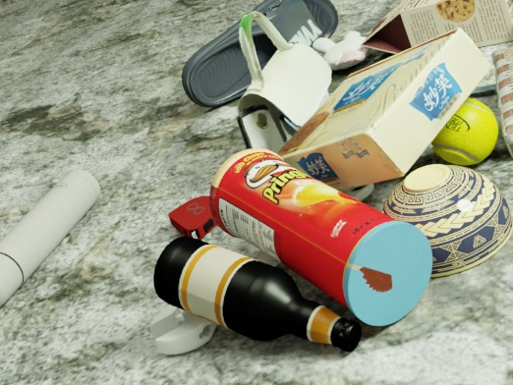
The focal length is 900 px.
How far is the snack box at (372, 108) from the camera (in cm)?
88.5
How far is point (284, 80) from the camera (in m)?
0.99
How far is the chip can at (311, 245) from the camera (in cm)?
76.0
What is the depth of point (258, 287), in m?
0.69
